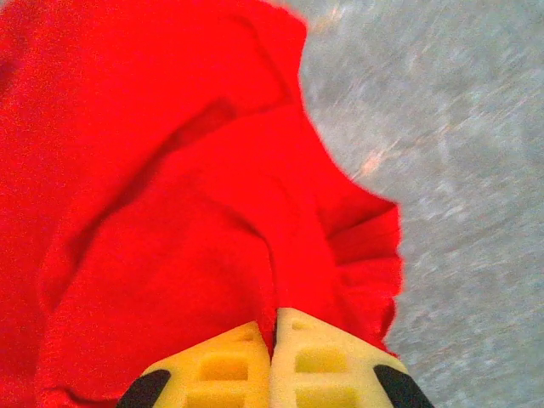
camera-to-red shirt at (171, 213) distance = 0.19 m.
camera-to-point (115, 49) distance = 0.19 m.
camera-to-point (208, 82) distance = 0.20 m.
